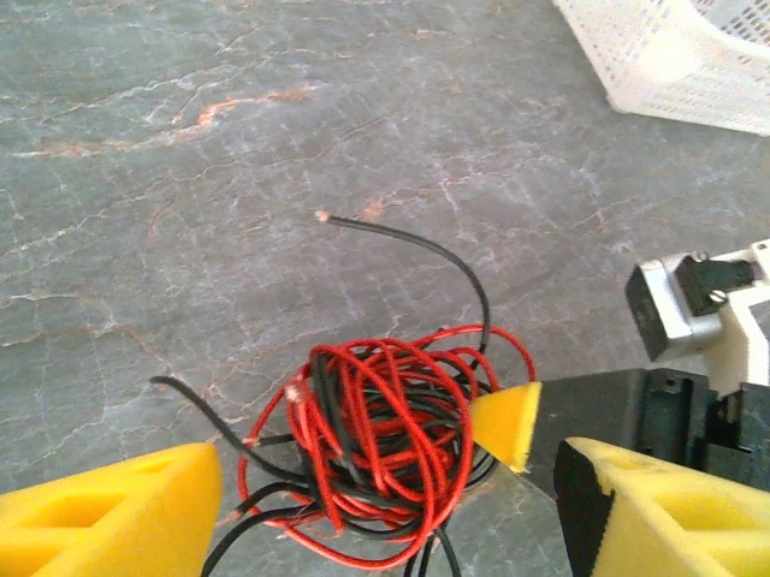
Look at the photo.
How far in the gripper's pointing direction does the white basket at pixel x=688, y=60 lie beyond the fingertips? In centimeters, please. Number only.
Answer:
35.5
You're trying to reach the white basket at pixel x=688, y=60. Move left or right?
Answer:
right
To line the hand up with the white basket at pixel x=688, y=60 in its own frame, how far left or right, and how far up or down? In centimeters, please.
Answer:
right: 24.3 / up: 7.4
